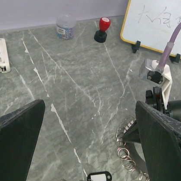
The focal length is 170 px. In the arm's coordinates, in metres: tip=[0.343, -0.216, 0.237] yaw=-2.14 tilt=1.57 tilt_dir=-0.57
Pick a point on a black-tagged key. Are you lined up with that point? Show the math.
Black-tagged key: pixel (97, 179)
Spot straight below the gripper: (69, 169)
Gap right in the image ≈ 0.055 m
Gap up in the image ≈ -0.014 m
Image right, in the arm's axes = (cos(yaw), sin(yaw)) = (cos(-2.14), sin(-2.14)) = (-0.539, -0.842)
Image up, in the arm's axes = (-sin(yaw), cos(yaw)) = (0.842, -0.539)
Move = gap right * image right + gap up * image up = 0.055 * (-0.539, -0.842) + (-0.014) * (0.842, -0.539) = (-0.041, -0.039) m
Target = tip + move = (0.343, -0.216) + (-0.041, -0.039) = (0.302, -0.255) m
Length of the move = sqrt((-0.041)^2 + (-0.039)^2) = 0.057 m
Lined up (within 0.02 m)? 0.057 >= 0.02, so no
